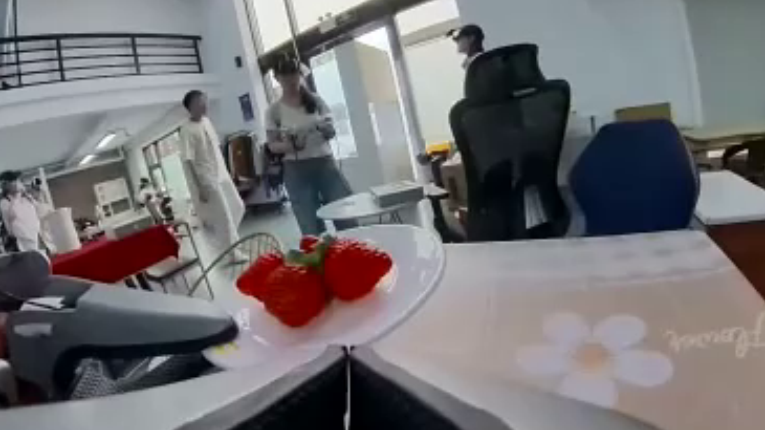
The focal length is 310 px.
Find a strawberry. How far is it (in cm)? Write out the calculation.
Pixel: (353, 267)
Opposite edges: (323, 263), (382, 278)
Span in pixels = √((382 - 323)² + (278 - 263)²) = 61 px
Physical span ≈ 3.0 cm
Distance = focal length · physical span / span in pixels = 310 · 3.0 / 61 = 15.2 cm
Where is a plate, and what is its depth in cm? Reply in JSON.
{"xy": [334, 324], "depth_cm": 13.4}
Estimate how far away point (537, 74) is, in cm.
101.2
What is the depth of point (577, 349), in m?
0.31
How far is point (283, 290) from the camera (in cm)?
14.5
